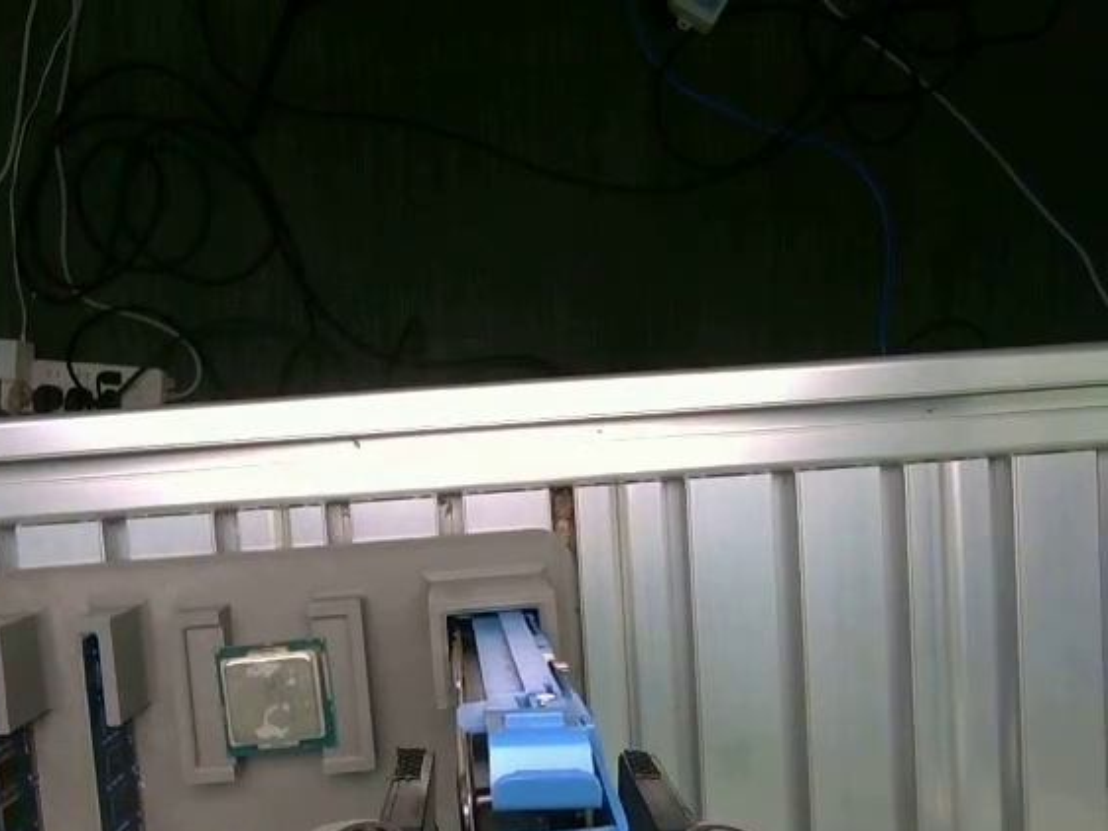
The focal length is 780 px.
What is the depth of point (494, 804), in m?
0.124
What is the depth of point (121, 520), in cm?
27.5
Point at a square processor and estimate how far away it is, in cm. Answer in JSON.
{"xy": [274, 698], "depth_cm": 25.8}
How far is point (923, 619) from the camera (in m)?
0.282
